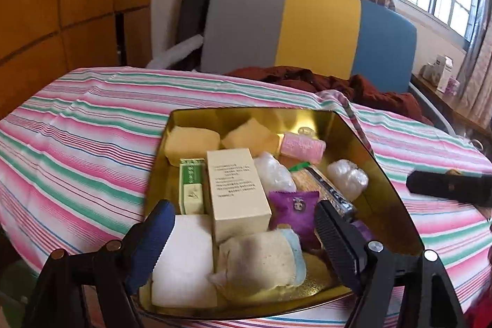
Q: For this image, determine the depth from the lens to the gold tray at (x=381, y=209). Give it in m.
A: Roughly 0.229 m from the viewpoint.
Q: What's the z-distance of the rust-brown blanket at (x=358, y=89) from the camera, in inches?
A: It's about 30.1 in away.
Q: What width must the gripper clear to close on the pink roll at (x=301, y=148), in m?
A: I'd say 0.036 m.
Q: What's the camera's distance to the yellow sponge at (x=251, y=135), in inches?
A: I'd say 12.0 in.
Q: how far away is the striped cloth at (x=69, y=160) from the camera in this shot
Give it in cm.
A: Estimated at 26.9 cm.
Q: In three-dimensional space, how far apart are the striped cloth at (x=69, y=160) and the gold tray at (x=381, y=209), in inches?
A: Approximately 18.6 in.
